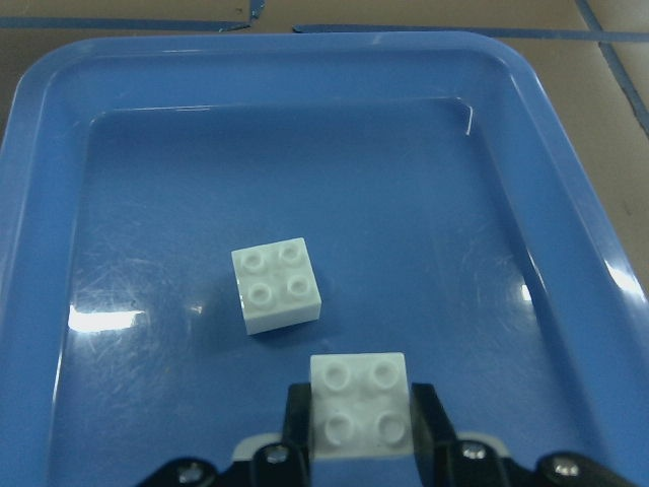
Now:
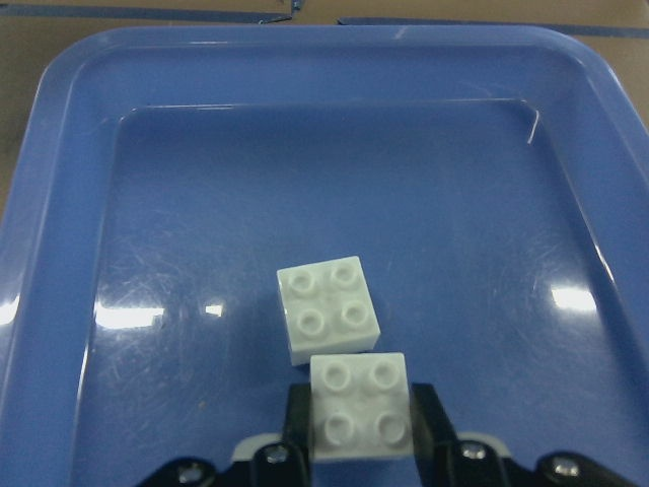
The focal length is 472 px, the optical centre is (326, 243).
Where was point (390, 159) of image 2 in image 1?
[338, 154]
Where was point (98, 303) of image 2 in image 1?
[74, 286]
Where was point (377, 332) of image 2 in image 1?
[319, 301]
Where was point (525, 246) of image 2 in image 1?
[456, 227]
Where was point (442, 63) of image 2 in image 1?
[384, 66]
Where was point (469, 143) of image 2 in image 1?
[409, 138]
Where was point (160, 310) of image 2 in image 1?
[130, 291]
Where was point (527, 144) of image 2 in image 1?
[465, 136]
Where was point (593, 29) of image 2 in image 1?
[527, 33]
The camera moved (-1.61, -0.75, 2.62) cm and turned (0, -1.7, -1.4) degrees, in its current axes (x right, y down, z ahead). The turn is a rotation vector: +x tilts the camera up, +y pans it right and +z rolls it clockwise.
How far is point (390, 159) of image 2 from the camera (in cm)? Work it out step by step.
Same point in image 1: (338, 154)
Lens distortion: small
Corrected for the turn = (338, 154) rotated by (0, 1.7, 1.4) degrees = (354, 154)
Parallax in x = 354 − 390 = -36 px
Pixels from centre = 354 − 326 = 28 px
Depth = (focal length × move right − pixels from centre × move ahead) ÷ parallax = (472 × (-1.61) − 28 × 2.62) ÷ (-36) = (-759.92 − 73.36) ÷ (-36) = -833.28 ÷ (-36) = 23.1 cm
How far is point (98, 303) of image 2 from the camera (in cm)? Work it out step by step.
Same point in image 1: (74, 286)
Lens distortion: small
Corrected for the turn = (74, 286) rotated by (0, 1.7, 1.4) degrees = (91, 279)
Parallax in y = 279 − 303 = -24 px
Pixels from centre = 279 − 243 = 36 px
Depth = (focal length × move down − pixels from centre × move ahead) ÷ parallax = (472 × (-0.75) − 36 × 2.62) ÷ (-24) = (-354 − 94.32) ÷ (-24) = -448.32 ÷ (-24) = 18.7 cm
